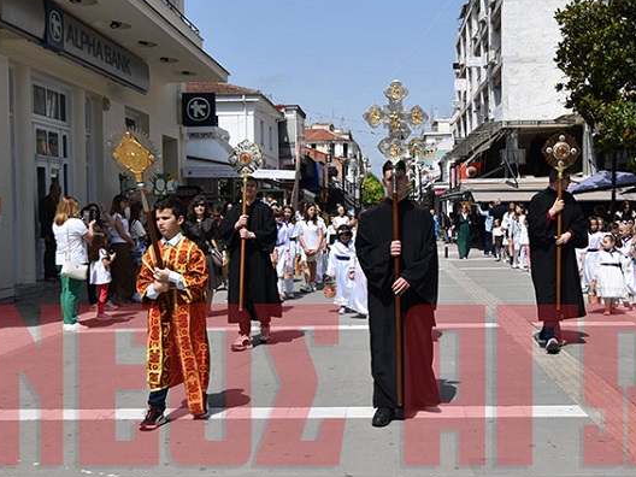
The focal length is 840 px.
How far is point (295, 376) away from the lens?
7.88m

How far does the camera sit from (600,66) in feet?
67.5

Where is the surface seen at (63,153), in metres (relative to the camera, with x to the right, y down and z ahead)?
(-5.38, -1.80, 18.18)

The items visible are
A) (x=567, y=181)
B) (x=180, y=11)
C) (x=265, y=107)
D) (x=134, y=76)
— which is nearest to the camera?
(x=567, y=181)

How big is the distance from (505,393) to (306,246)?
31.4 ft

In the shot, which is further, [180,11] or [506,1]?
[506,1]

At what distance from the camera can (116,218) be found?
13.6m

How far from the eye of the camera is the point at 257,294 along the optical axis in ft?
30.7

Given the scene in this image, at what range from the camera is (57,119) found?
17923 mm

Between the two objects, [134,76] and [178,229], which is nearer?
[178,229]

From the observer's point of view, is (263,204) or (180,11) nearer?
(263,204)

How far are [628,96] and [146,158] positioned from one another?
16563mm

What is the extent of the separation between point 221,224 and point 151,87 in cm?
1486

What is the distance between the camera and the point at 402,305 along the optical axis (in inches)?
245

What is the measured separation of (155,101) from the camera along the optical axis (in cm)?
2392

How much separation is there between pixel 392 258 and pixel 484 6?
42.0m

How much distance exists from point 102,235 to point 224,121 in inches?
1233

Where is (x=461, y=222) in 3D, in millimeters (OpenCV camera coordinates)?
(4727, -534, 27372)

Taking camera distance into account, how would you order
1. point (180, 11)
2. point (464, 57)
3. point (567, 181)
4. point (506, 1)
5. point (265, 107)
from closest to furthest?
point (567, 181)
point (180, 11)
point (506, 1)
point (265, 107)
point (464, 57)

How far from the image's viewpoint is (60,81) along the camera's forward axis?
17.7 m

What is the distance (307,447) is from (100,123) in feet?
51.7

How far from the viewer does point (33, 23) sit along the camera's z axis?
566 inches

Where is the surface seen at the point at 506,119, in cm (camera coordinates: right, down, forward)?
(856, -539, 3777)
